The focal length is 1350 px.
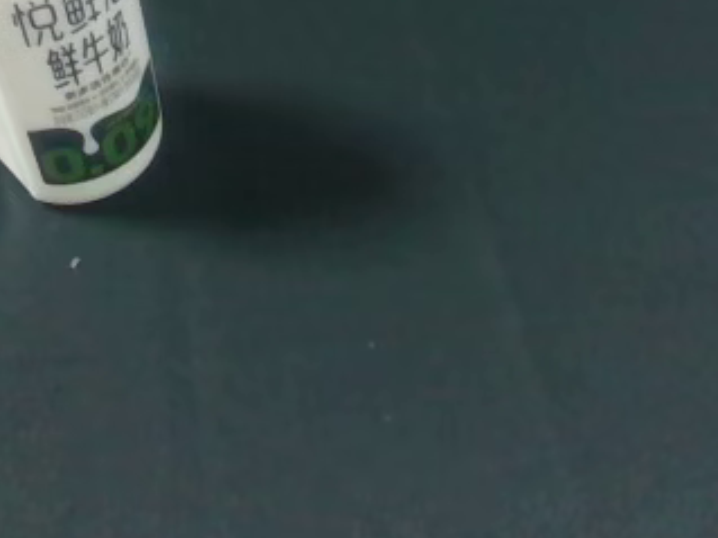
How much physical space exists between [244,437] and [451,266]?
3.48 inches

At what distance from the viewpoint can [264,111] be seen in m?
0.48

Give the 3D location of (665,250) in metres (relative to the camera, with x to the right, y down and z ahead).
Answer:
(0.099, -0.006, 0.442)

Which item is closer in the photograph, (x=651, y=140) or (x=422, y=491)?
(x=422, y=491)

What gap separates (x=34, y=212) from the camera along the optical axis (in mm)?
450

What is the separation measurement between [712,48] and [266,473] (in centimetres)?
23.0

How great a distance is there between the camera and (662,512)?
0.39 meters

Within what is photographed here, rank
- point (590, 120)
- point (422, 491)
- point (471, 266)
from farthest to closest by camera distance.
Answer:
point (590, 120) → point (471, 266) → point (422, 491)

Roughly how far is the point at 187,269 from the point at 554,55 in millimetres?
158

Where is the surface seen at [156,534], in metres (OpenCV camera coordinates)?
(-0.057, 0.074, 0.387)

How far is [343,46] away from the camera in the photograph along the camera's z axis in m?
0.49

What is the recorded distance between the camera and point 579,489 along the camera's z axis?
0.40 meters

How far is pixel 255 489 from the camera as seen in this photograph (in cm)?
39.5

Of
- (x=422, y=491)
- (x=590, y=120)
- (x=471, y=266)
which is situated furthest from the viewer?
(x=590, y=120)

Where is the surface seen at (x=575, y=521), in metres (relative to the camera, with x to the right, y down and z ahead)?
(0.061, 0.071, 0.389)

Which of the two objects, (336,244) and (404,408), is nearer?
(404,408)

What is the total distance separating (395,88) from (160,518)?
17.7 cm

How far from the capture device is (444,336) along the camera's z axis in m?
0.42

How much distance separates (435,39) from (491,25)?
0.02m

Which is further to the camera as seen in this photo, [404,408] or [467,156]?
[467,156]

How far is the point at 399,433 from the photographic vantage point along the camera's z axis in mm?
405

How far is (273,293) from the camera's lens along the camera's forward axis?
0.43 m

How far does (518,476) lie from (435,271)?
7.4cm
